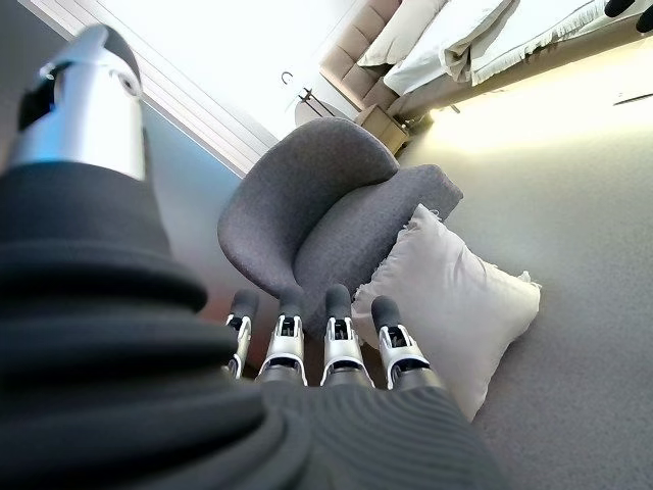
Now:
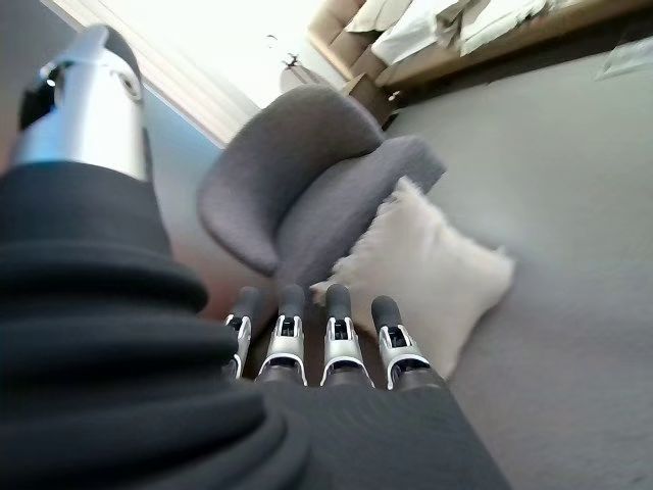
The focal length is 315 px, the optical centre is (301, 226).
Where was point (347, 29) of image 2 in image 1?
[359, 63]
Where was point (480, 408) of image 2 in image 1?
[514, 444]
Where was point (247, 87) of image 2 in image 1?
[264, 120]
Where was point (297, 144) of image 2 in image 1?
[314, 173]
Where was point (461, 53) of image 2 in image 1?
[472, 83]
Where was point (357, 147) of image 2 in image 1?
[373, 175]
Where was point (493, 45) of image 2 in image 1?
[503, 75]
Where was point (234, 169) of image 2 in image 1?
[253, 198]
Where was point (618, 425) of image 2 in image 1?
out of view
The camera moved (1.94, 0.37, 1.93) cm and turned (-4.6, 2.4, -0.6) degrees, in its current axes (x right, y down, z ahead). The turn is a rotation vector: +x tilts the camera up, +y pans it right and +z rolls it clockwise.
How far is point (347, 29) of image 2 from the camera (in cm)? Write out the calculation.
Match in image 1: (359, 63)
Lens distortion: small
With the camera's turn undone = (359, 63) rotated by (4.6, -2.4, 0.6) degrees = (350, 31)
Parallax in x = 350 - 347 = 3 px, too small to triangulate
Depth by eye: about 248.2 cm
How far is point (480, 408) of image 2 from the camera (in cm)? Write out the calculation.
Match in image 1: (514, 444)
Lens distortion: too large to triangulate
Depth by eye: about 69.0 cm
